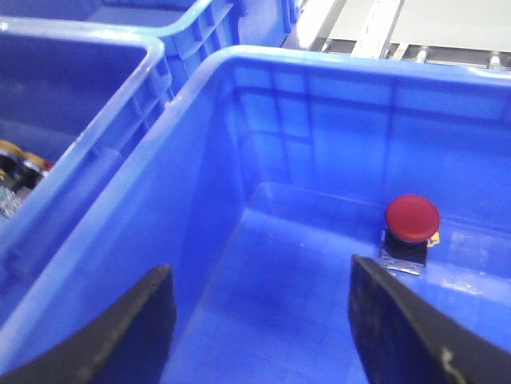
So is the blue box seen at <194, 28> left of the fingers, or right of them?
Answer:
left
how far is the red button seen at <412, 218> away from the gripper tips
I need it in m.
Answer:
about 0.193m
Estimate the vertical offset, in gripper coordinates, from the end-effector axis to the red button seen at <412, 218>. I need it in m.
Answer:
0.049m down
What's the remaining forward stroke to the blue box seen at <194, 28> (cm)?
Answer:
about 27.7cm
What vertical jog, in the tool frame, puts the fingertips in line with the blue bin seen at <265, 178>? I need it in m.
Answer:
0.063m down
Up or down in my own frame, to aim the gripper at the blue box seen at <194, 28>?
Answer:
up
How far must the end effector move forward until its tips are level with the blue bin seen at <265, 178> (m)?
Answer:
about 0.275m
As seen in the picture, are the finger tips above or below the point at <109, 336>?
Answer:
above
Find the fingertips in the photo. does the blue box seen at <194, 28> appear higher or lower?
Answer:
higher
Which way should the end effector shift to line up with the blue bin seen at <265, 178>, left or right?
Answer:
right
